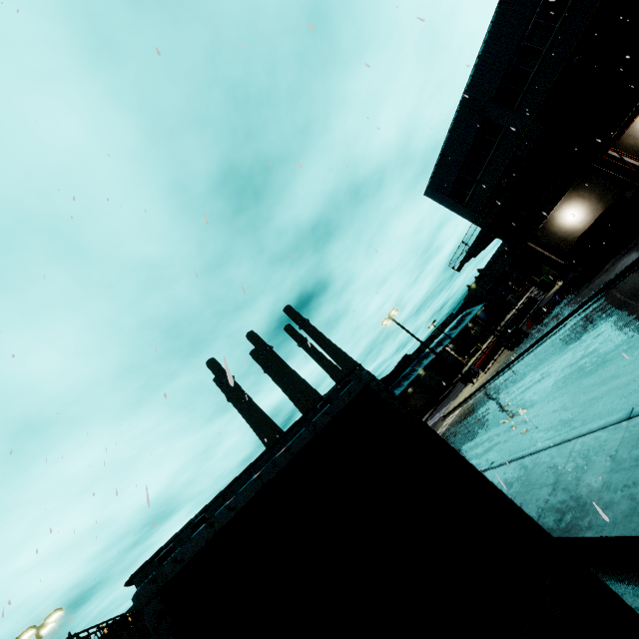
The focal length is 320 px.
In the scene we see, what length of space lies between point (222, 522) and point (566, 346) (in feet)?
53.0

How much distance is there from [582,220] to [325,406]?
29.7m

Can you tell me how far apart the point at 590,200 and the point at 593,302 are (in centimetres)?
1229

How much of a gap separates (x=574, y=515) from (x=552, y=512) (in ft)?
1.95

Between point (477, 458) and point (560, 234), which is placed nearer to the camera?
point (477, 458)

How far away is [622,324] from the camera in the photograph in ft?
33.8

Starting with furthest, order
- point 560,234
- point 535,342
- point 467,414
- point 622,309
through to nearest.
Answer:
point 560,234
point 467,414
point 535,342
point 622,309

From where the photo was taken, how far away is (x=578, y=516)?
501 centimetres

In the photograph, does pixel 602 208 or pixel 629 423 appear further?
pixel 602 208

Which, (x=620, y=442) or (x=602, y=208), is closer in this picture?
(x=620, y=442)

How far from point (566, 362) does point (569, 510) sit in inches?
349

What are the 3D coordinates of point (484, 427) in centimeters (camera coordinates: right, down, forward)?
(796, 522, 1540)

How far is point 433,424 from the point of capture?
116 feet

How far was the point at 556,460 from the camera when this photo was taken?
22.4ft

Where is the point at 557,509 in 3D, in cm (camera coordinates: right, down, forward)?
(416, 332, 558)

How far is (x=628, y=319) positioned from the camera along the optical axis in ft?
33.7

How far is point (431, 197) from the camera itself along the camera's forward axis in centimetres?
3144

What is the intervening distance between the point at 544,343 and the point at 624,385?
12.1 metres

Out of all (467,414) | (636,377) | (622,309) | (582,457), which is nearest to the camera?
(582,457)

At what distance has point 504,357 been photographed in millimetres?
25219

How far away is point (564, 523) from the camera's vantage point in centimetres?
516

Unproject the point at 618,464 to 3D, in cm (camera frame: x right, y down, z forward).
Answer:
(480, 233, 512)

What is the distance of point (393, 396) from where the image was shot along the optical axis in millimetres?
3258
